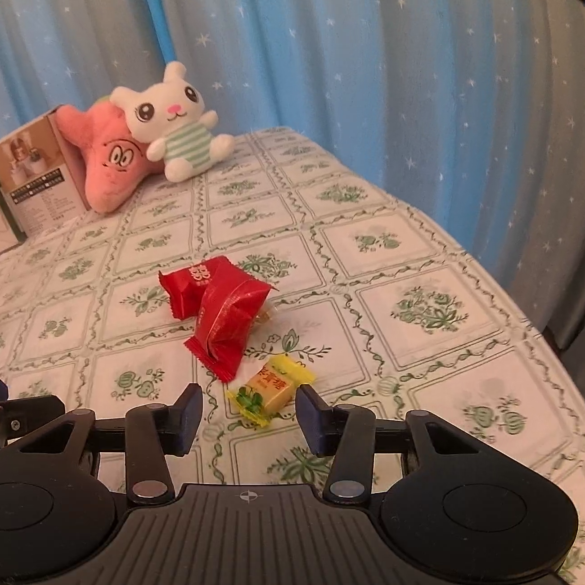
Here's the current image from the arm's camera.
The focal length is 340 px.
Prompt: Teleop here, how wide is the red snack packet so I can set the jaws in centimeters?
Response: 3.3 cm

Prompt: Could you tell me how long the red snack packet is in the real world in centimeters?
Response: 6.4 cm

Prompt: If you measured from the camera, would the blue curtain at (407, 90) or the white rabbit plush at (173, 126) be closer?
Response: The white rabbit plush

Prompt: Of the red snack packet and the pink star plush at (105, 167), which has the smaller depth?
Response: The red snack packet

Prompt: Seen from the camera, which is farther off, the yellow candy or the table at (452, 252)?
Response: The table

